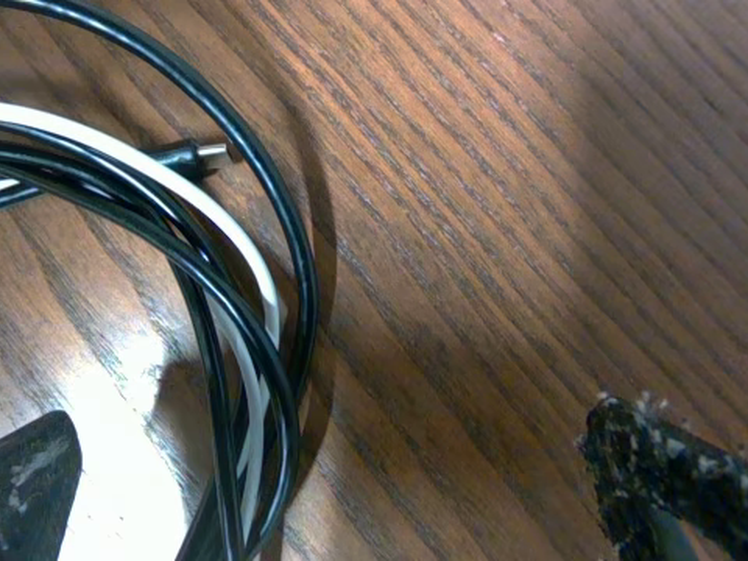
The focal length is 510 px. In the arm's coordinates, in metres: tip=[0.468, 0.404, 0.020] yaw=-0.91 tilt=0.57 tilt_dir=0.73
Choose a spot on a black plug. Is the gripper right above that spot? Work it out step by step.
Black plug: at (197, 155)
Spot straight below the gripper: (322, 444)
Offset right in the picture ≈ -0.030 m
Offset up in the picture ≈ 0.066 m
Picture right, in the arm's axes = (cos(yaw), sin(yaw)) = (cos(-0.91), sin(-0.91)) = (0.614, -0.790)
Picture up, in the arm's axes = (-sin(yaw), cos(yaw)) = (0.790, 0.614)
Move = offset right × picture right + offset up × picture up = -0.030 × (0.614, -0.790) + 0.066 × (0.790, 0.614) = (0.034, 0.064) m
Goal = tip + move = (0.468, 0.404) + (0.034, 0.064) = (0.502, 0.468) m
Length of the move = √(0.034² + 0.064²) = 0.072 m
Lined up (within 0.02 m)? 0.072 ≥ 0.02, so no
